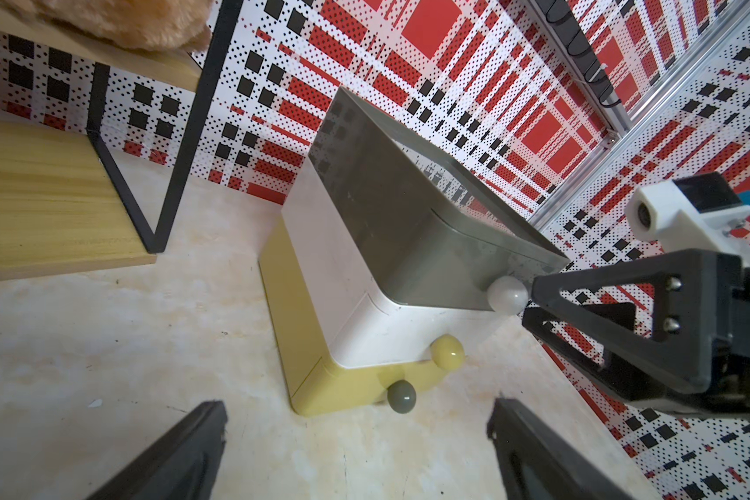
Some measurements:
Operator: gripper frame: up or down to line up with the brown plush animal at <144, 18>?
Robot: up
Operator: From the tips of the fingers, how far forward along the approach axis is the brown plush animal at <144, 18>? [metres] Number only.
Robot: 0.116
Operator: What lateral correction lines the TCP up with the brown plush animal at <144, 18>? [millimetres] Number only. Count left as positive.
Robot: 106
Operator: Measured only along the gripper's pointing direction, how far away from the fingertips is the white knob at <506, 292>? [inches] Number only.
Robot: 4.7
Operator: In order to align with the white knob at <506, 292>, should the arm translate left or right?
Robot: right
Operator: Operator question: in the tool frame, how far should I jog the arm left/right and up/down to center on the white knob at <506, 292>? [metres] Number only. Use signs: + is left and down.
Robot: [-0.110, 0.038]
